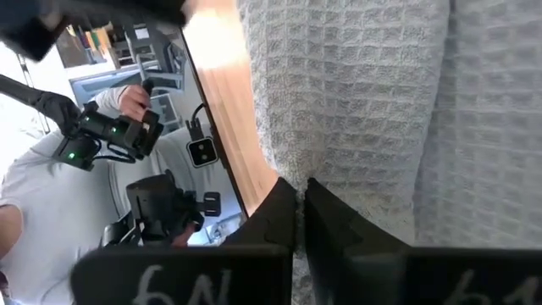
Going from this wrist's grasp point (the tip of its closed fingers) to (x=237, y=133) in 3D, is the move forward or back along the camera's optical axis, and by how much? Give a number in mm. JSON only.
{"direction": "forward", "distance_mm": 253}

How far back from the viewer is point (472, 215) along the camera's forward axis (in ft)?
0.362

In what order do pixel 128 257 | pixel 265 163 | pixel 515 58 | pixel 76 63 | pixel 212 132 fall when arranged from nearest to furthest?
pixel 128 257 < pixel 515 58 < pixel 265 163 < pixel 212 132 < pixel 76 63

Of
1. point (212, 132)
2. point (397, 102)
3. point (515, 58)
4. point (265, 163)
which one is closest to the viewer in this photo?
point (515, 58)

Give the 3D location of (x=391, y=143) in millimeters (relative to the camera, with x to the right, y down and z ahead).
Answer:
(48, -4, 108)

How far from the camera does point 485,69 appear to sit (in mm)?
90

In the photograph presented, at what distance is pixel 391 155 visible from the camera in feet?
0.360

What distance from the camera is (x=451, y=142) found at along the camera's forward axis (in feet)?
0.354

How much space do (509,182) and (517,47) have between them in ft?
0.147

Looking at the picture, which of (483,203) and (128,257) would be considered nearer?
(128,257)

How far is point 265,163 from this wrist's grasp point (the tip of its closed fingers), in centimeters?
19.8

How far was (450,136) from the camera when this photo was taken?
0.107m

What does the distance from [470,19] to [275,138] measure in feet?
0.249

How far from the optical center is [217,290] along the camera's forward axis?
0.035 m

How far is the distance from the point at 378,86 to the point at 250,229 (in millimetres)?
71

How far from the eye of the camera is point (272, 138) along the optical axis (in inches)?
4.13

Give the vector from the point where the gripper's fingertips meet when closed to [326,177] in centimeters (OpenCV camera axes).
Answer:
(1.2, -0.9, 0.0)

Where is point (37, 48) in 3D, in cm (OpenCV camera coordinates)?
(-13.8, -6.2, 16.2)

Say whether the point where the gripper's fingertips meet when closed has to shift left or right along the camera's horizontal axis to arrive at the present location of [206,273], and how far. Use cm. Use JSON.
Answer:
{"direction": "left", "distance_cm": 1.9}

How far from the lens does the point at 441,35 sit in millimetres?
92

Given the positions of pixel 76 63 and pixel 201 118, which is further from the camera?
pixel 76 63

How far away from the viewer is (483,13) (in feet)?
0.284

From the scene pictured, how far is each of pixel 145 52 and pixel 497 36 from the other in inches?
88.28

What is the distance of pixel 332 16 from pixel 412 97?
4.1 centimetres

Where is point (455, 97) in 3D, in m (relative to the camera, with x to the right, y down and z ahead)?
(0.068, -0.020, 0.101)

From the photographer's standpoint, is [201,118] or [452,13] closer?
[452,13]

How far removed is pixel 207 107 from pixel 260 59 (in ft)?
1.236
